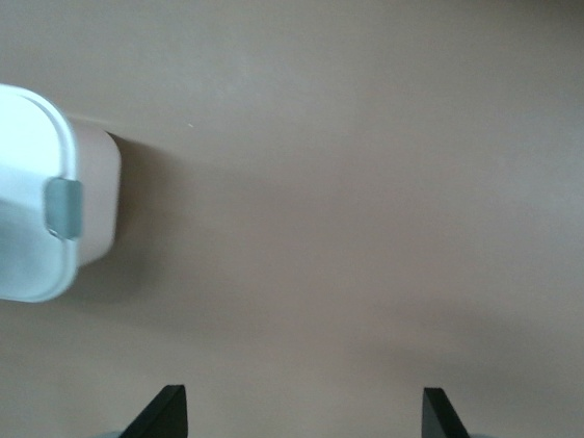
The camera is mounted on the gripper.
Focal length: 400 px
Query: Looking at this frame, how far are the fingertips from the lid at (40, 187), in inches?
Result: about 17.1 inches
